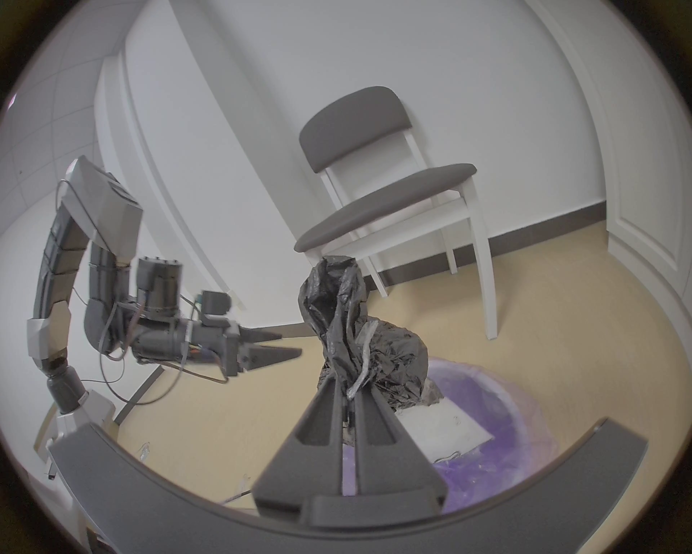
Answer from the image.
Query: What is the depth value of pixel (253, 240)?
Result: 27 in.
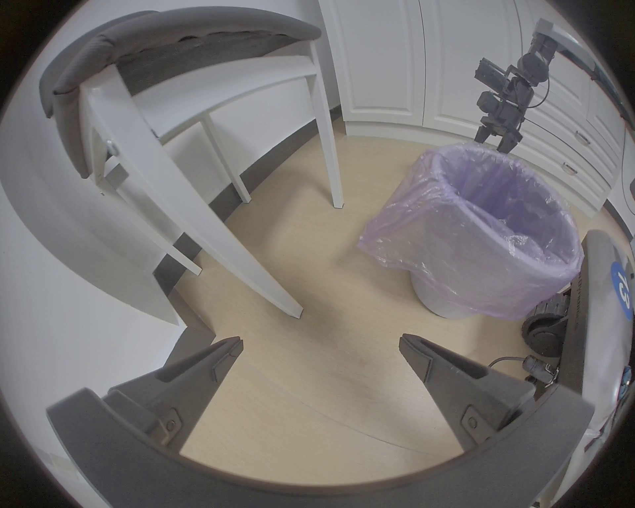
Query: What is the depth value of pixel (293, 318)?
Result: 14 in.
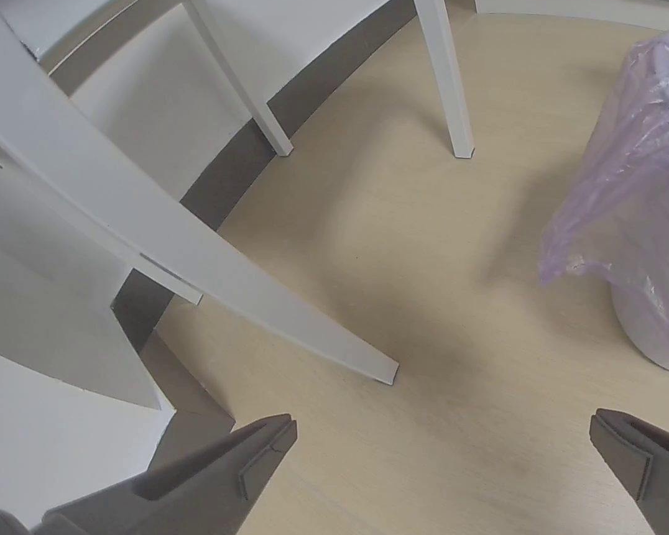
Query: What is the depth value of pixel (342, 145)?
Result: 23 in.
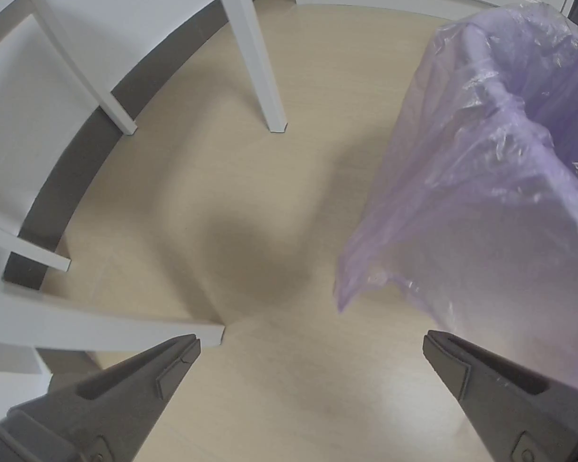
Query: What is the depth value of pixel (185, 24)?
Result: 20 in.
